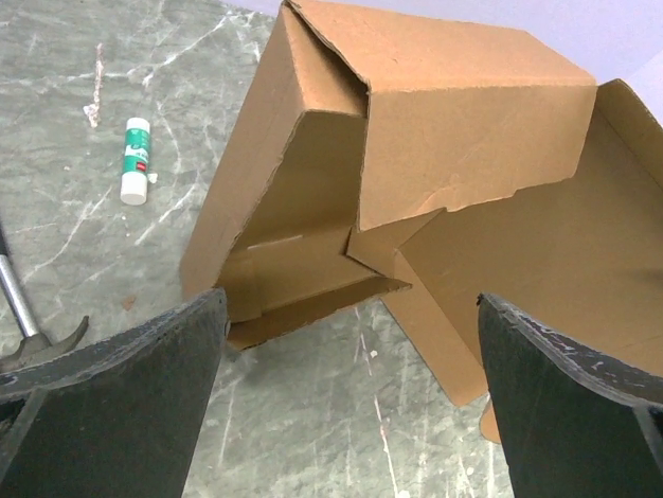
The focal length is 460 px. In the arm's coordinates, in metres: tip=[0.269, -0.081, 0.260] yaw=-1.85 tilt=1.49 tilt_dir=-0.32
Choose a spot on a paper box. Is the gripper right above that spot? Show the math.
Paper box: pixel (472, 127)
Spot straight below the gripper: (195, 435)
Offset right in the picture ≈ 0.046 m
Offset up in the picture ≈ 0.088 m
Picture right, in the arm's axes = (cos(yaw), sin(yaw)) = (cos(-1.85), sin(-1.85)) = (-0.276, -0.961)
Picture up, in the arm's axes = (-sin(yaw), cos(yaw)) = (0.961, -0.276)
Move = offset right · picture right + offset up · picture up = 0.046 · (-0.276, -0.961) + 0.088 · (0.961, -0.276) = (0.072, -0.068) m
New position = tip + move = (0.269, -0.081) + (0.072, -0.068) = (0.341, -0.149) m
Length of the move = √(0.072² + (-0.068)²) = 0.099 m
Lined up (within 0.02 m)? 0.099 ≥ 0.02, so no
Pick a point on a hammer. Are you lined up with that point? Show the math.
Hammer: pixel (1, 276)
Spot straight below the gripper: (195, 435)
Offset right in the picture ≈ -0.151 m
Offset up in the picture ≈ 0.084 m
Picture right, in the arm's axes = (cos(yaw), sin(yaw)) = (cos(-1.85), sin(-1.85)) = (-0.276, -0.961)
Picture up, in the arm's axes = (-sin(yaw), cos(yaw)) = (0.961, -0.276)
Move = offset right · picture right + offset up · picture up = -0.151 · (-0.276, -0.961) + 0.084 · (0.961, -0.276) = (0.122, 0.122) m
New position = tip + move = (0.269, -0.081) + (0.122, 0.122) = (0.391, 0.041) m
Length of the move = √(0.122² + 0.122²) = 0.173 m
Lined up (within 0.02 m)? 0.173 ≥ 0.02, so no
